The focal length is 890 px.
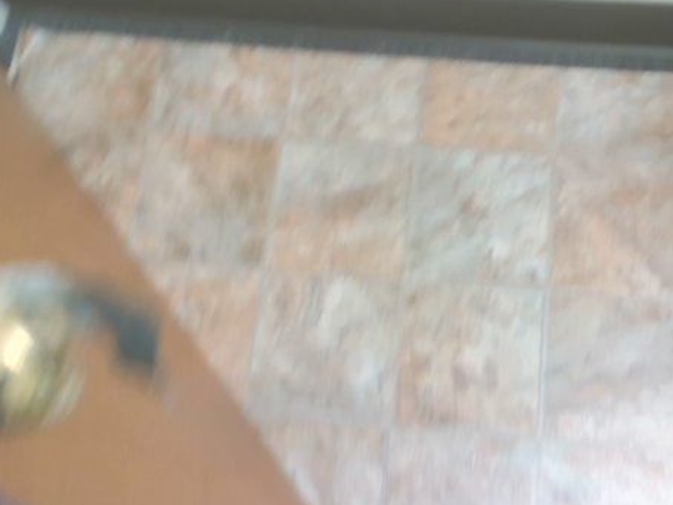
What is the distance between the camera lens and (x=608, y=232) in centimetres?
125.9

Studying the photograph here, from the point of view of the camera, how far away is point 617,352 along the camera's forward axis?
1.206 meters

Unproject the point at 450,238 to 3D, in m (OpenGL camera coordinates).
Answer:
(0.164, 0.020, -1.276)

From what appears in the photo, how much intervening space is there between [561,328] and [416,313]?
20.1cm

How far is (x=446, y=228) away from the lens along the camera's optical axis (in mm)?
1281

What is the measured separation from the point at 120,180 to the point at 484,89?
557 millimetres

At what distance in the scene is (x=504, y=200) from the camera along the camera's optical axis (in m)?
1.287

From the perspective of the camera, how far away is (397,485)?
3.859 ft

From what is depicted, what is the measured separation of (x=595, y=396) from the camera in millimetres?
1190

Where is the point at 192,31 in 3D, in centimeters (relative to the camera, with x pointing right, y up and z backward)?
(-22.0, 34.0, -140.8)

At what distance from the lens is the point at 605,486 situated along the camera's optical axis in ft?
3.784

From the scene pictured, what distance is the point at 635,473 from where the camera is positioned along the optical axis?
1156mm

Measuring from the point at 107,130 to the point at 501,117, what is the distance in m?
0.587

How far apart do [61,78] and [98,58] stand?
6.3 cm

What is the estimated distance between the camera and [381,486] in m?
1.177

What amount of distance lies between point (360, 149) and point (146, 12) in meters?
0.406

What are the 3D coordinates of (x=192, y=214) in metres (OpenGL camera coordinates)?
(-0.208, 0.055, -1.317)

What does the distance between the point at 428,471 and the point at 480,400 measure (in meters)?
0.118
